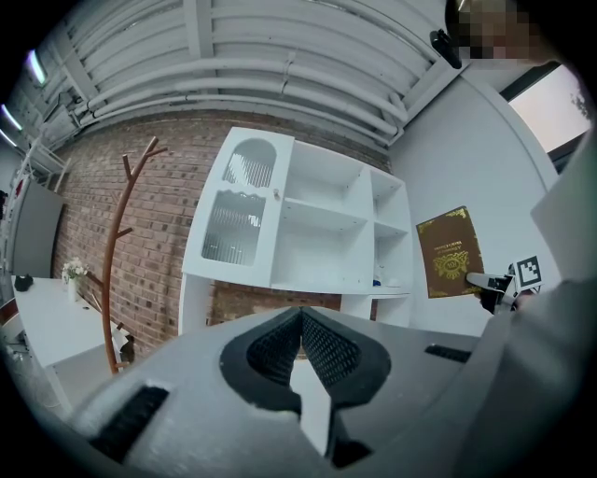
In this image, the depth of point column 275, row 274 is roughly 68.1 cm.
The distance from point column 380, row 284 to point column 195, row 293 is 82.5 cm.
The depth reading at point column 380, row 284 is 63.1 cm.
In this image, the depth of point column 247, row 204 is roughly 46.7 cm.
